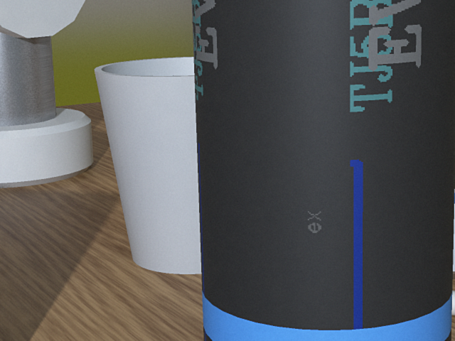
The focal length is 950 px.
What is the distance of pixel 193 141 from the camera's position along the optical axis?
386 millimetres

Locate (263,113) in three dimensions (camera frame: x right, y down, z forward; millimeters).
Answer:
(7, -10, 173)

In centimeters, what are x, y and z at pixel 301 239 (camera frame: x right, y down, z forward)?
(1.4, 1.3, 17.5)

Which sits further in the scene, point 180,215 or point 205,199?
point 180,215

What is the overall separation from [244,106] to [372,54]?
0.025 metres

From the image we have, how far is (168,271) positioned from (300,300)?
23.5cm

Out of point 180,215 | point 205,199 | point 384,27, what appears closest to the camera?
point 384,27

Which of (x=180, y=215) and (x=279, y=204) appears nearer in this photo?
(x=279, y=204)

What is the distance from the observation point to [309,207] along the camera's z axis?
174 millimetres

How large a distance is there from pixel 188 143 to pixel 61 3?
0.234m

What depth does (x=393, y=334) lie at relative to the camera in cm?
18.1

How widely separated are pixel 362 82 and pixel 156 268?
25.5cm

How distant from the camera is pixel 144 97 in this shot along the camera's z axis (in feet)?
1.256

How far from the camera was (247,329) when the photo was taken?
0.607 feet

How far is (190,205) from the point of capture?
396 mm

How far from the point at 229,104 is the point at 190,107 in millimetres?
204

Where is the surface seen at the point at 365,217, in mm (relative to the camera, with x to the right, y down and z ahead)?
(25, 9, 174)

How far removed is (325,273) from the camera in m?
0.176

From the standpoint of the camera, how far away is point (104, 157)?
2.173 ft

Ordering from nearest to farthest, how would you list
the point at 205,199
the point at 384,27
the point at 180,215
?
1. the point at 384,27
2. the point at 205,199
3. the point at 180,215

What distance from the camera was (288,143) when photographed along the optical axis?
0.565ft

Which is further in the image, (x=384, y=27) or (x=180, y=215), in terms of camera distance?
(x=180, y=215)
